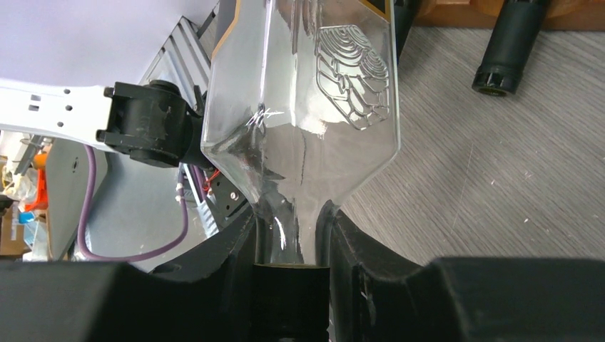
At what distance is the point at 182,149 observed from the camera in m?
0.36

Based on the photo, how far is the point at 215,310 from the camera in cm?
6.7

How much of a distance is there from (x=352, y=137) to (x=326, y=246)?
4.2 cm

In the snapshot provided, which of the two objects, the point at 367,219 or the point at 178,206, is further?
the point at 178,206

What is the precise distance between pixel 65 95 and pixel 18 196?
3.18 m

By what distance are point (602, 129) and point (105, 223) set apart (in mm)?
746

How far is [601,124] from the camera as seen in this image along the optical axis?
0.673ft

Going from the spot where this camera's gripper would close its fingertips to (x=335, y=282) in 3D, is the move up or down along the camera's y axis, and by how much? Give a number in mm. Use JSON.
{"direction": "down", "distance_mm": 21}

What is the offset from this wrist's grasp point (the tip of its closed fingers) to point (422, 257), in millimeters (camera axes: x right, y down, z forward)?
(107, 52, 109)

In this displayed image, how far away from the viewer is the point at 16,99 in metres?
0.29

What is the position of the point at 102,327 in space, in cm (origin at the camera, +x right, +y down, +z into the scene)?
(-2.2, 1.7, 3.4)

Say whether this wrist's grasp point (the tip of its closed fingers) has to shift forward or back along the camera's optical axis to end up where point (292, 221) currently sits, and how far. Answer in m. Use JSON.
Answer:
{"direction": "back", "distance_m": 0.035}

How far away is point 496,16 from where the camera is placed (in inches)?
9.25

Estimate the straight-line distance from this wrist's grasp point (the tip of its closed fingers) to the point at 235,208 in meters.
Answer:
0.26

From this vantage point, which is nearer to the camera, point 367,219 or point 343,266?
point 343,266

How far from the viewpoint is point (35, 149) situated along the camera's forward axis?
3.533 ft

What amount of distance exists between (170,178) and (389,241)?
1.239 feet

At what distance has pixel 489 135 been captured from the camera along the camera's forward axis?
244mm

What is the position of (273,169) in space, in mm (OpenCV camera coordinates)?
(-9, -2, 112)

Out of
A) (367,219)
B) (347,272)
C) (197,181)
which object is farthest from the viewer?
(197,181)

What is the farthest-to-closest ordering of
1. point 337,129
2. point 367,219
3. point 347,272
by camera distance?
1. point 367,219
2. point 337,129
3. point 347,272

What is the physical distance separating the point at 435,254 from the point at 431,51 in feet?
0.60

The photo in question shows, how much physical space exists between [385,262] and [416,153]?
0.22 metres

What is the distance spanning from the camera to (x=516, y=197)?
226mm

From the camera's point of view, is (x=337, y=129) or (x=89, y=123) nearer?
(x=337, y=129)

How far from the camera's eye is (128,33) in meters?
0.56

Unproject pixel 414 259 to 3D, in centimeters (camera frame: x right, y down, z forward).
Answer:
(9.9, 7.2, 26.2)
